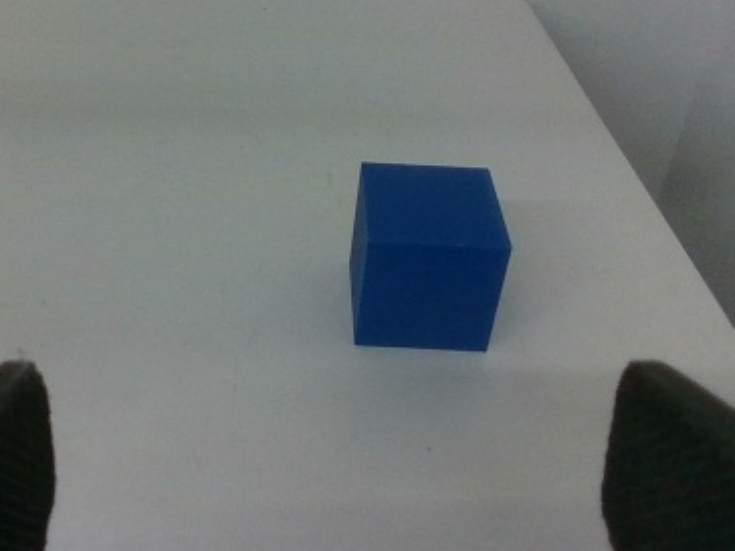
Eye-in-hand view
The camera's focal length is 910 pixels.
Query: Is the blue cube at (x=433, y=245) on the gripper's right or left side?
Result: right
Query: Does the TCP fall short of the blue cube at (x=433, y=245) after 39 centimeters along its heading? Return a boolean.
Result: false
